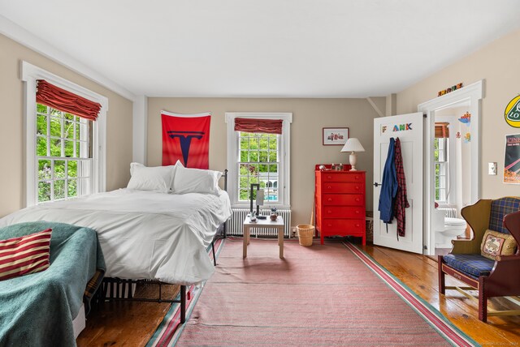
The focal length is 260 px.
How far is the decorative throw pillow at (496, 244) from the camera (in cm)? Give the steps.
Opposite edges: (480, 245), (516, 245)
Actual size ≈ 33.2 cm
Size in the image = 516 − 480 = 36 px
Depth = focal length × actual size / size in the image = 260 × 33.2 / 36 = 239.8 cm
